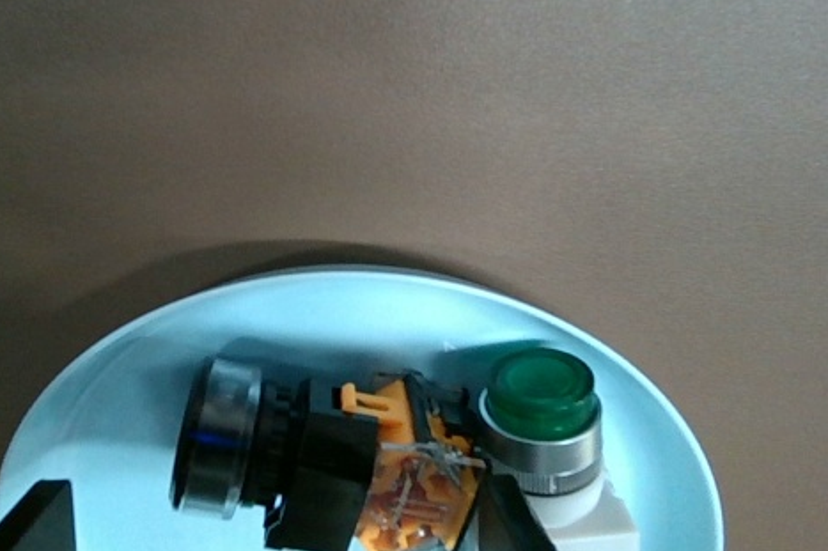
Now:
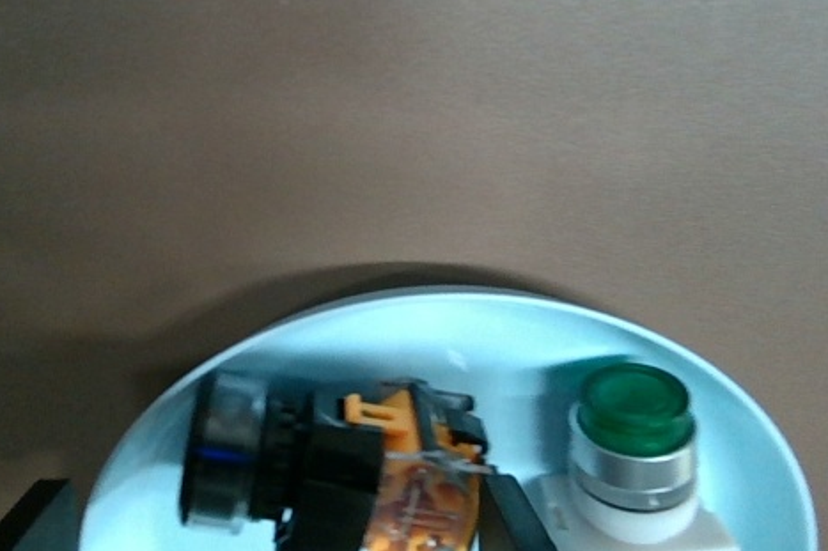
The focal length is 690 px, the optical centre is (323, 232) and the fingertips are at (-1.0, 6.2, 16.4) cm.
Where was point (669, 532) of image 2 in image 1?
[574, 516]
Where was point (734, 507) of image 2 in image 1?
[636, 490]
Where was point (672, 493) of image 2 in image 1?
[576, 476]
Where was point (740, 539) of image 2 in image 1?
[642, 523]
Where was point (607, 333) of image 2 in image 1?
[517, 318]
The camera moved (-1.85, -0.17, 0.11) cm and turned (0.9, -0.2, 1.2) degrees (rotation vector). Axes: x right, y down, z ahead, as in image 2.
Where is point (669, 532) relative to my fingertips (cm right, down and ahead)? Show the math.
Same point in image 1: (574, 516)
Lens distortion: small
Corrected for the turn = (574, 516) rotated by (-0.9, 0.2, -1.2) degrees = (584, 524)
Disparity in x = 584 - 669 = -85 px
Pixels from centre = 584 - 323 = 261 px
Depth = (focal length · move right - pixels from centre · move ahead) / disparity = (690 · (-1.85) - 261 · 0.11) / (-85) = (-1276.5 - 28.71) / (-85) = -1305.21 / (-85) = 15.4 cm
Right of the camera = (x - centre x) · depth / focal length = (669 - 323) · 15.4 / 690 = 7.7 cm
Down from the camera = (y - centre y) · depth / focal length = (532 - 232) · 15.4 / 690 = 6.7 cm
Offset = (right, down, depth) - fingertips = (7.7, 6.7, 15.4) - (-1.0, 6.2, 16.4) = (8.7, 0.5, -1.0) cm
Between the fingers? no
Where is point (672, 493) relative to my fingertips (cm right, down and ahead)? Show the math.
Same point in image 1: (576, 476)
Lens distortion: small
Corrected for the turn = (576, 476) rotated by (-0.9, 0.2, -1.2) degrees = (585, 483)
Disparity in x = 585 - 672 = -87 px
Pixels from centre = 585 - 323 = 262 px
Depth = (focal length · move right - pixels from centre · move ahead) / disparity = (690 · (-1.85) - 262 · 0.11) / (-87) = (-1276.5 - 28.82) / (-87) = -1305.32 / (-87) = 15.0 cm
Right of the camera = (x - centre x) · depth / focal length = (672 - 323) · 15.0 / 690 = 7.6 cm
Down from the camera = (y - centre y) · depth / focal length = (493 - 232) · 15.0 / 690 = 5.7 cm
Offset = (right, down, depth) - fingertips = (7.6, 5.7, 15.0) - (-1.0, 6.2, 16.4) = (8.6, -0.5, -1.4) cm
Between the fingers? no
